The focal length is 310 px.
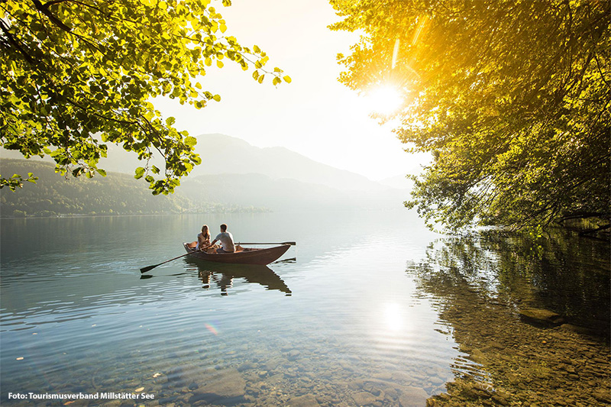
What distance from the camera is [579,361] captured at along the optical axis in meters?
7.43

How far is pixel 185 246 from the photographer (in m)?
25.4

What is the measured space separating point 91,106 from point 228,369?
649cm

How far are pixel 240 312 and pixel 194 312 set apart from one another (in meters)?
1.85

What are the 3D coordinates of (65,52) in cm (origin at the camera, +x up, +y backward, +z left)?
(246, -507, 391)

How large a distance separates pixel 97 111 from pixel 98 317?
1018cm

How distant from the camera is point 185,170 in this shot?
5.58m

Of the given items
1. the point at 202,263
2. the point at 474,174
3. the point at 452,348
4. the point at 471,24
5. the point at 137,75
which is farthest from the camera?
the point at 202,263

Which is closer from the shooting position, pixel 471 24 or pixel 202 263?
pixel 471 24

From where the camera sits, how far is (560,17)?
20.4ft

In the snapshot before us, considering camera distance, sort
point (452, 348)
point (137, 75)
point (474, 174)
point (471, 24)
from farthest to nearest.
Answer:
point (474, 174), point (452, 348), point (471, 24), point (137, 75)

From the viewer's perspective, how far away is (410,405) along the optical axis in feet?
20.4

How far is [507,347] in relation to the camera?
841cm

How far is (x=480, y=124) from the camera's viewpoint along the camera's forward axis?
9.70 m

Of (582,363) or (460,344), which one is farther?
(460,344)

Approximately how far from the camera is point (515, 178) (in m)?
10.9

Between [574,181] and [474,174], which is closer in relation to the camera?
[574,181]

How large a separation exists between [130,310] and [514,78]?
1527cm

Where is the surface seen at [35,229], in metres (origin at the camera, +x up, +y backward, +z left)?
(-5.58, -66.94, 58.04)

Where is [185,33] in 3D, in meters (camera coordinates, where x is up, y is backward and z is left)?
(2.71, -4.98, 1.92)

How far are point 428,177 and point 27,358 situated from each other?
852 inches

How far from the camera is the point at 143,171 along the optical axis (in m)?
5.51

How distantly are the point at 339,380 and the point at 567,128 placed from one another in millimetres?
8856
